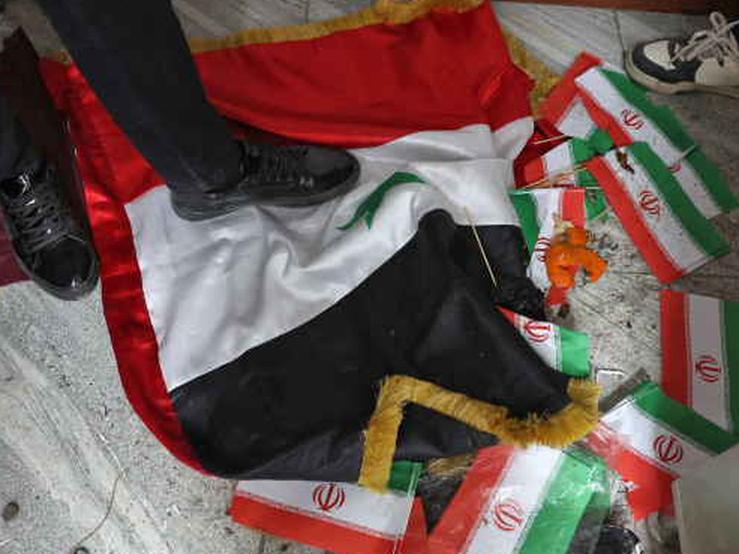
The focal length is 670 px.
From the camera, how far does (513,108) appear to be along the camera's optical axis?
4.05 feet

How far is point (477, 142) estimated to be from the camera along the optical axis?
1.17 meters

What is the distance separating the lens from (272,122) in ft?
3.83

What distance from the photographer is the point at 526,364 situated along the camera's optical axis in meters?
0.96

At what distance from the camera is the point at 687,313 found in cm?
110

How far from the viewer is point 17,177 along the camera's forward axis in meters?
1.02

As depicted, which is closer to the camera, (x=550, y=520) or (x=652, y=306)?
(x=550, y=520)

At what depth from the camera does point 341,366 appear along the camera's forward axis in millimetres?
988

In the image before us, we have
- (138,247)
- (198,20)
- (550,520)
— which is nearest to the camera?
(550,520)

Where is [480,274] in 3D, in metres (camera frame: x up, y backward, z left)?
(0.00, -1.06, -0.18)

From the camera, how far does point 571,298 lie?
112 cm

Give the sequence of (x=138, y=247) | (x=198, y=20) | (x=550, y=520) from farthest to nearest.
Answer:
1. (x=198, y=20)
2. (x=138, y=247)
3. (x=550, y=520)

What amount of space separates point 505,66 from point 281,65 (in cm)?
44

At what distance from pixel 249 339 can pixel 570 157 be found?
0.67 meters

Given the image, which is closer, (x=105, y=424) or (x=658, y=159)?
(x=105, y=424)

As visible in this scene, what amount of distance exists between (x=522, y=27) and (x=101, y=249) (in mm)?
962

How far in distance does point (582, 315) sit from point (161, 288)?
2.25 feet

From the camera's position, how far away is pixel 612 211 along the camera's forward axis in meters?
1.19

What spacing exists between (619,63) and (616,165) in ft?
0.98

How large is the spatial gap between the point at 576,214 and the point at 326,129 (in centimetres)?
46

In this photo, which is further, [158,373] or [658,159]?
[658,159]

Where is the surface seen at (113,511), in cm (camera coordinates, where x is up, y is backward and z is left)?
(-33, -95, 36)

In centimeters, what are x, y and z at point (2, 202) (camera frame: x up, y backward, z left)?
(12, -103, 58)
